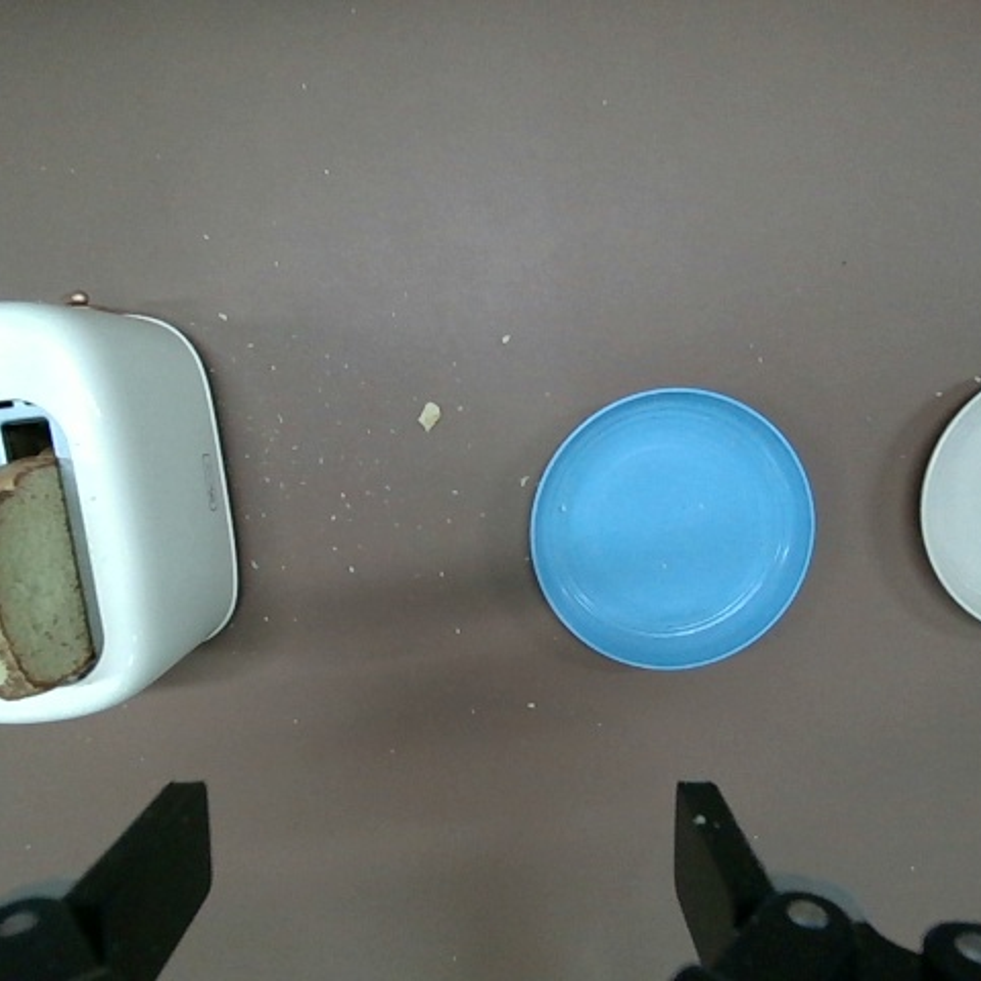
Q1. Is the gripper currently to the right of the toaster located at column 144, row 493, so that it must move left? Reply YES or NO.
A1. YES

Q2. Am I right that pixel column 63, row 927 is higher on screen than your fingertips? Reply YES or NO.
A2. NO

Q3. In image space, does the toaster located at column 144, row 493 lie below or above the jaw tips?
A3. above

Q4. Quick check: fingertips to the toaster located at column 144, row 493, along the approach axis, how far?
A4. 26.7 centimetres

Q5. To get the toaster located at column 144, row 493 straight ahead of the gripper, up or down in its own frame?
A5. up

